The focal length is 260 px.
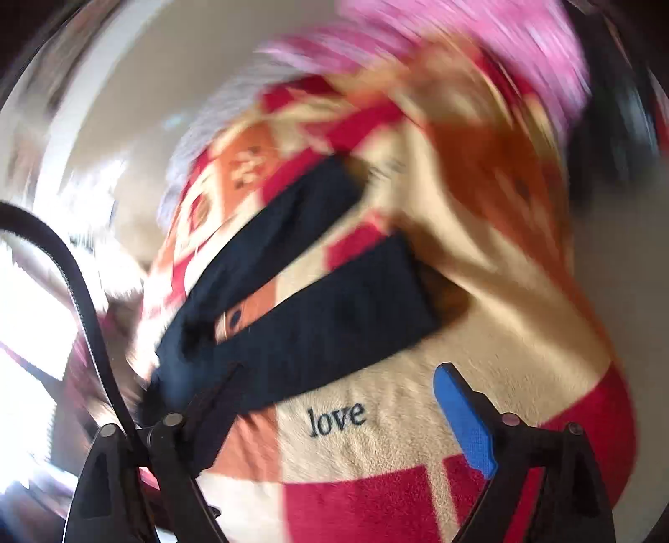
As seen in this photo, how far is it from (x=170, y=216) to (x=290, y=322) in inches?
47.48

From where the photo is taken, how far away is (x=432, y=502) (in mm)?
114

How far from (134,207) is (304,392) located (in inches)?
72.42

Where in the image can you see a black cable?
[80,293]

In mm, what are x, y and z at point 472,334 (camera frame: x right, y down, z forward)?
(95, 26, 161)

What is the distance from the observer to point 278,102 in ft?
2.33

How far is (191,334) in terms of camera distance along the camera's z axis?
40.0 cm

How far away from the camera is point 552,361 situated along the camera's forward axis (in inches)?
4.45

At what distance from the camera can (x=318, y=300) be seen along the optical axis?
259 millimetres

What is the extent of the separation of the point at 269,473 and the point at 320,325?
160mm

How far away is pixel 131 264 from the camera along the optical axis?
1374mm

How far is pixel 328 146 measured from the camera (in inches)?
14.03

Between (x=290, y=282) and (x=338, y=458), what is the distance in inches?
9.10

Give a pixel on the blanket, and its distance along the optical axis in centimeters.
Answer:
[502, 334], 14.5 centimeters

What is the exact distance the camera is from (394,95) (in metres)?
0.32

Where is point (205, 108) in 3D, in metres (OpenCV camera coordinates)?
(-0.568, -0.822, 0.795)

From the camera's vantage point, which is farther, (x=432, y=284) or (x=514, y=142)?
(x=514, y=142)

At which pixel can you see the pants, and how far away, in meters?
(335, 330), 0.234 meters

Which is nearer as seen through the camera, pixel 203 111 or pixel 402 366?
pixel 402 366

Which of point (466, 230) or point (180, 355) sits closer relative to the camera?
point (466, 230)
